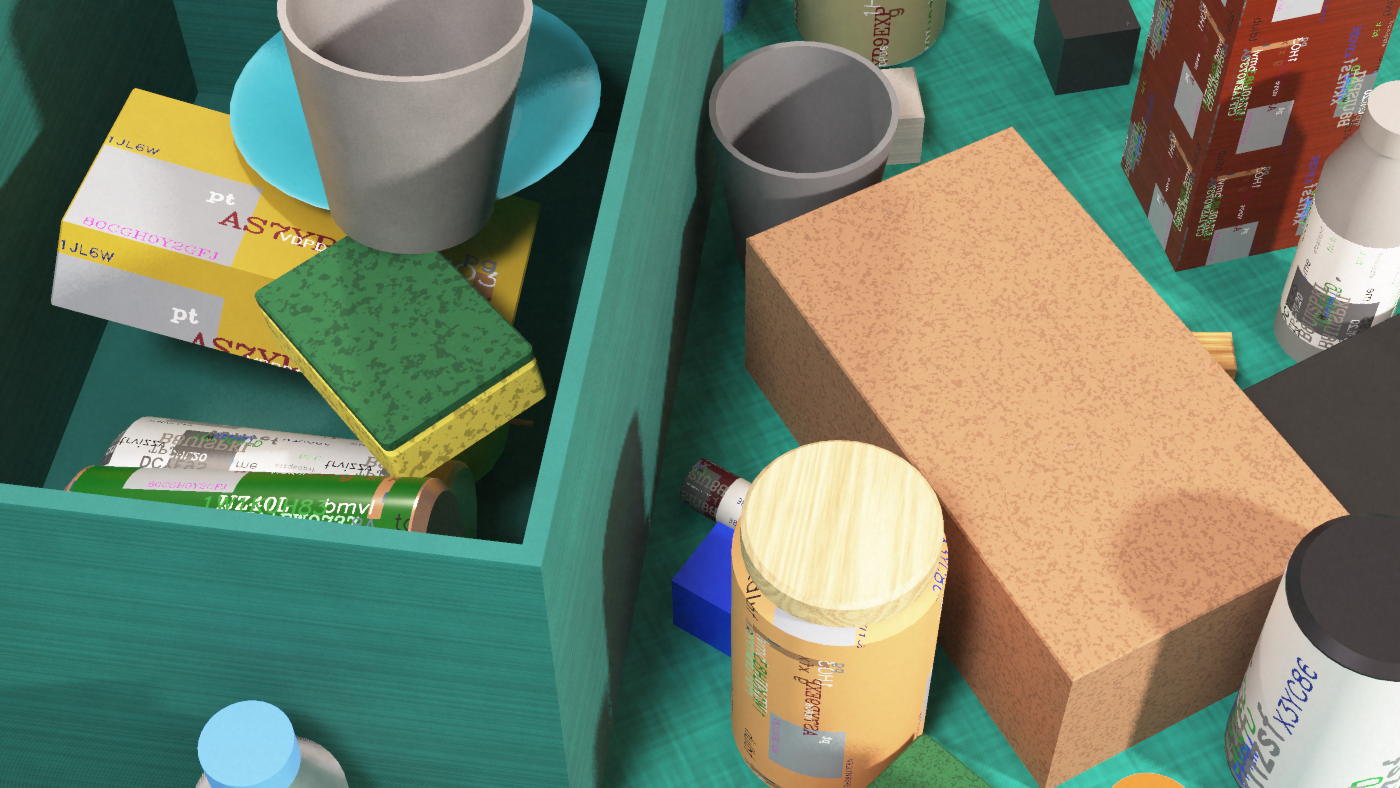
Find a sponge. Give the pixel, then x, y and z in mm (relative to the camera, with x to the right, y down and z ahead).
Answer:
[402, 351], at (-105, -15, 767)

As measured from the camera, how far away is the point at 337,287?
0.792 m

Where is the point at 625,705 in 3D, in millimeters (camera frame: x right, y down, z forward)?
(-29, 121, 844)

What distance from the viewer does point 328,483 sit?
2.419 ft

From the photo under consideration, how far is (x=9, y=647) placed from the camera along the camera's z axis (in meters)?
0.712

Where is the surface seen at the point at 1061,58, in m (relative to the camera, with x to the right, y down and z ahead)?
(0.169, -0.157, 1.019)

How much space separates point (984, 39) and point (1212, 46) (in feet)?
0.648

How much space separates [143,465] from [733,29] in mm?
403

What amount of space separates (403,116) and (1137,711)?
34.4 cm

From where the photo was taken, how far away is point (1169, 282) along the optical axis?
969 millimetres

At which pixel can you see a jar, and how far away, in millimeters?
(834, 614), 707 millimeters

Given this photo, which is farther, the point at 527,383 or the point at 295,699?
the point at 527,383

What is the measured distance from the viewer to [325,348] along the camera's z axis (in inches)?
30.46

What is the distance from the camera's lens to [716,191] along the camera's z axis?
1004 millimetres

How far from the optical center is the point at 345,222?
794mm

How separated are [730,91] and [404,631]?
346 millimetres

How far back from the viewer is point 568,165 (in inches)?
39.79

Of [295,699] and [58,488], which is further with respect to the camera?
[58,488]

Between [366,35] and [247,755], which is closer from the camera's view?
[247,755]
